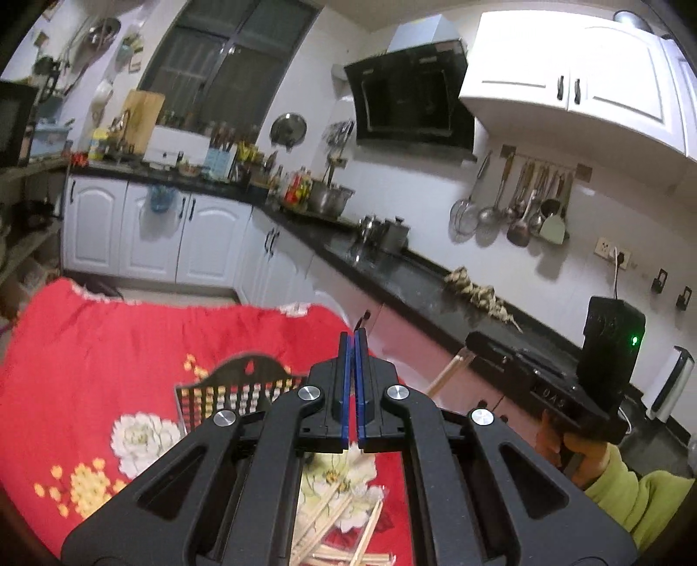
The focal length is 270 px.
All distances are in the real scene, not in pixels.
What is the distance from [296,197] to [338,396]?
1.88 meters

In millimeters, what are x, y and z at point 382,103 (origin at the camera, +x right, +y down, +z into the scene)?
(201, -1009, 1315)

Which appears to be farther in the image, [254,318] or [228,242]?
[228,242]

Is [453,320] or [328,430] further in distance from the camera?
[453,320]

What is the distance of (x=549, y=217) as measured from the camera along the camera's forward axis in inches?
29.54

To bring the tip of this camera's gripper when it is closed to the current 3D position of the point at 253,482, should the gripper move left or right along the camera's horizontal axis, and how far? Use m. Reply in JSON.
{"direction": "left", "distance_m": 0.021}

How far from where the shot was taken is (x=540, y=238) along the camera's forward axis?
2.771 feet

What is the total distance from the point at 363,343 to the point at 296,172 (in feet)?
6.27

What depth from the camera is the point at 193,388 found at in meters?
0.23

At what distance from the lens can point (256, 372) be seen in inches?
10.95

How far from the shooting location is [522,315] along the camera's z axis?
34.28 inches

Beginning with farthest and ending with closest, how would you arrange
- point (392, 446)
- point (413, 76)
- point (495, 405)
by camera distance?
point (413, 76)
point (495, 405)
point (392, 446)

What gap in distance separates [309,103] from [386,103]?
38.99 inches

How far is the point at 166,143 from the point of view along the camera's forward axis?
58.16 inches

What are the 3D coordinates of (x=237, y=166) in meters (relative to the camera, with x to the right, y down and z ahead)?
(-0.858, -0.854, 1.831)

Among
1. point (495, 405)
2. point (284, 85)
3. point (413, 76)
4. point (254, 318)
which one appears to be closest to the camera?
point (495, 405)

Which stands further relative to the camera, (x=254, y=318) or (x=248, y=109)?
(x=248, y=109)

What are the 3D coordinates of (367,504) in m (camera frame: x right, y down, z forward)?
(0.026, 0.310, 0.268)

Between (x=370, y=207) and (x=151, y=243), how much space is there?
4.486 ft

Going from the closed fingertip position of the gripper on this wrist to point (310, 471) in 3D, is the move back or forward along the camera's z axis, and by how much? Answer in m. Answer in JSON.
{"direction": "forward", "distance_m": 0.167}

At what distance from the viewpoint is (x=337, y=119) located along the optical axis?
6.586 ft

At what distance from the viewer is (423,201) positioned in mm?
1306

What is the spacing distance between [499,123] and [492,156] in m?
0.17

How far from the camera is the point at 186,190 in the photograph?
1.29 meters

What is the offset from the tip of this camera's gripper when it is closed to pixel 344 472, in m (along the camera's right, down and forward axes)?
(-0.005, 0.249, 0.185)

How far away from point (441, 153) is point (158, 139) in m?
1.93

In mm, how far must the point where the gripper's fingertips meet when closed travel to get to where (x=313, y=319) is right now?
592
